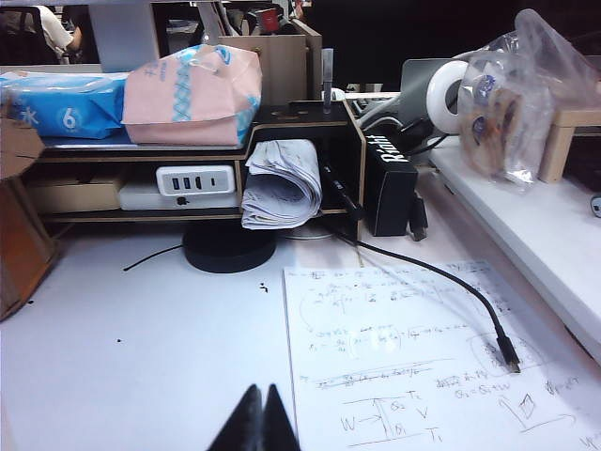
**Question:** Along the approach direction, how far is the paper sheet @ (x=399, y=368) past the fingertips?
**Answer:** approximately 0.154 m

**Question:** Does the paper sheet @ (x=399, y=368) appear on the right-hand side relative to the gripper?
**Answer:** yes

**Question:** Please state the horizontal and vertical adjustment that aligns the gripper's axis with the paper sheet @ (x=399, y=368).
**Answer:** 0.075 m to the right, 0.176 m down

